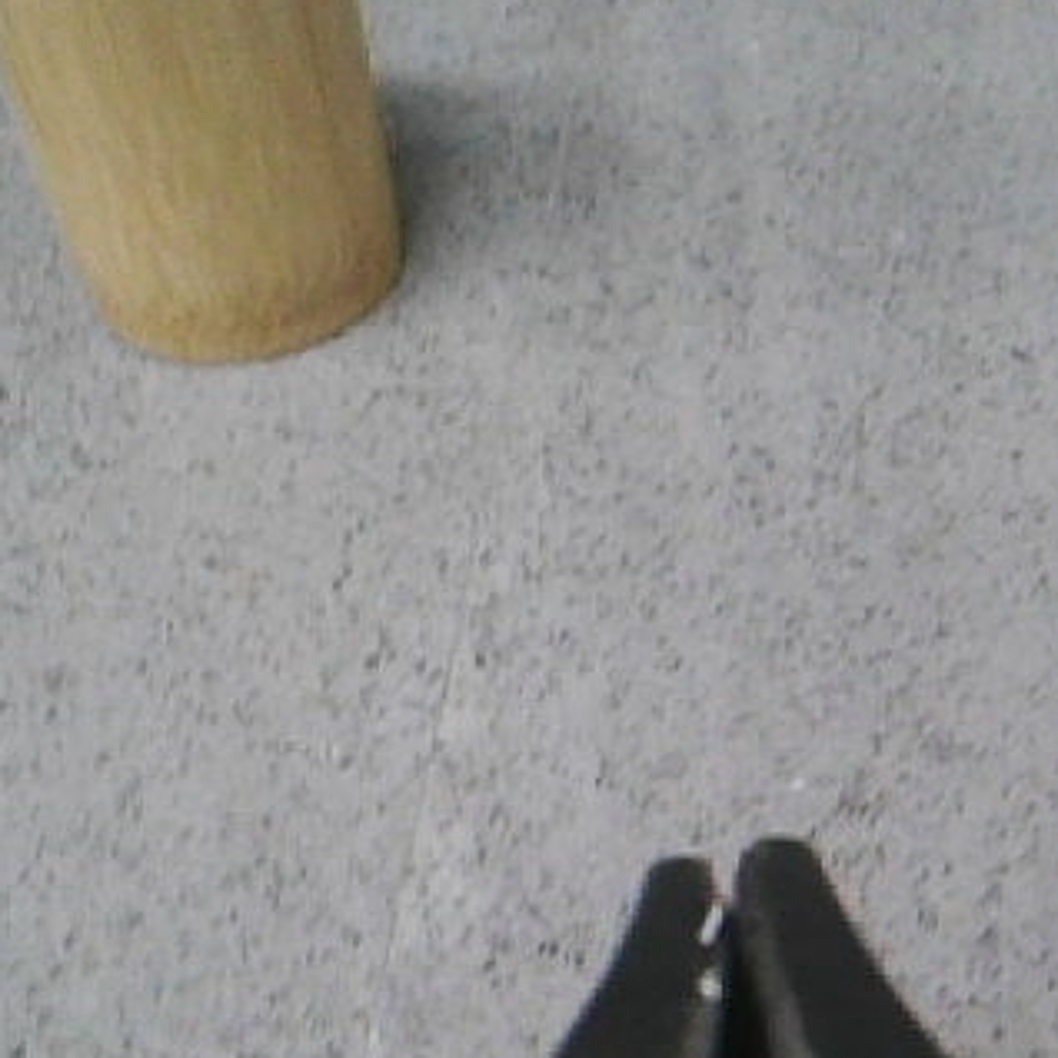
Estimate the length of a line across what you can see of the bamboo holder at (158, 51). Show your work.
Actual size: about 7.4 cm
Edges: (2, 79), (357, 6)
Size in pixels = sqrt((357 - 2)^2 + (79 - 6)^2) = 362 px
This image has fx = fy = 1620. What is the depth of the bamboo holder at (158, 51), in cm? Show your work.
Depth = focal length * actual size / size in pixels = 1620 * 7.4 / 362 = 33.1 cm
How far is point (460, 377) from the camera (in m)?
0.387
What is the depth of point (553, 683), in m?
0.327
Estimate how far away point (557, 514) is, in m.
0.358
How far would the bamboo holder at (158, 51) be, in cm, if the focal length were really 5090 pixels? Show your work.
Depth = focal length * actual size / size in pixels = 5090 * 7.4 / 362 = 104.0 cm
